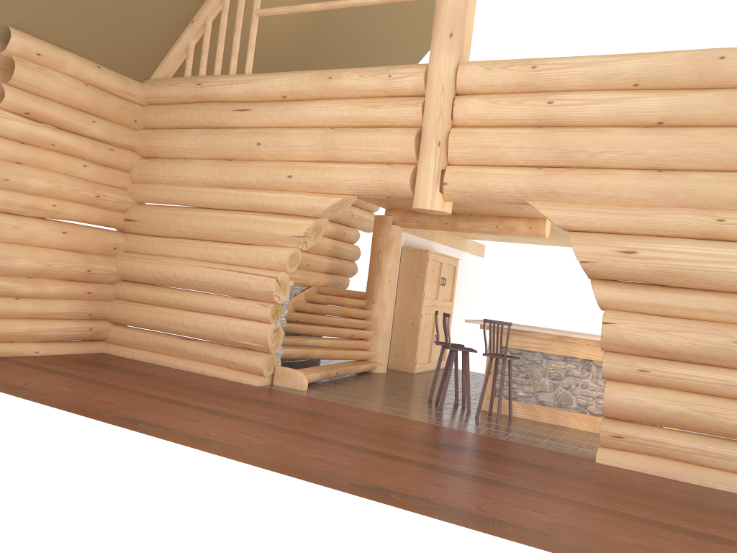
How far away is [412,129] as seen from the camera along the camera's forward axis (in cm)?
816

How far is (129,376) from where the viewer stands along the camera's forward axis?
331 inches

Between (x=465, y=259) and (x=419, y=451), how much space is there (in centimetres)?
1029

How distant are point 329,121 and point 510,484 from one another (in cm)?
542

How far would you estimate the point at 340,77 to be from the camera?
8.67 m

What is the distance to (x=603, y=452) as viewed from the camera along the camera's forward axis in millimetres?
6799

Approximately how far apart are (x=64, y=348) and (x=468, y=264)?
10055 millimetres

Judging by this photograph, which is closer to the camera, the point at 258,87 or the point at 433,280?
the point at 258,87

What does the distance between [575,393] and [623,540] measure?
4261 mm

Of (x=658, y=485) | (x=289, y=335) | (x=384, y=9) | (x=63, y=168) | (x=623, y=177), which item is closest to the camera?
(x=658, y=485)

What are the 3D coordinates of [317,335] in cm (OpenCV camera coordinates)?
(-91, 104, 1129)

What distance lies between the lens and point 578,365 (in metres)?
8.67

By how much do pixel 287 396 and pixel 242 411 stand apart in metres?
1.27

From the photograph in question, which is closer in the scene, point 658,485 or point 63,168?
point 658,485

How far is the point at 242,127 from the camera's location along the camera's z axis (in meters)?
9.55

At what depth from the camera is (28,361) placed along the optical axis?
862 cm

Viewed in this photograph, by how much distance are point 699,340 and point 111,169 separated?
8.51m

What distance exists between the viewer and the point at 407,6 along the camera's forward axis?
13.1 m

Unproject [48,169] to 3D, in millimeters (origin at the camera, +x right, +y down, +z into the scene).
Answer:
(-4567, -1526, 9111)

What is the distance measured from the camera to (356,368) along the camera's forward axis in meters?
10.8

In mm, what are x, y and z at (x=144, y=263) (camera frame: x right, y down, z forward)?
(-3495, -208, 9949)

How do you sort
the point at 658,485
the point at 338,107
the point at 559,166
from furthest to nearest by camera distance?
1. the point at 338,107
2. the point at 559,166
3. the point at 658,485

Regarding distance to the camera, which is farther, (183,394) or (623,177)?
(183,394)
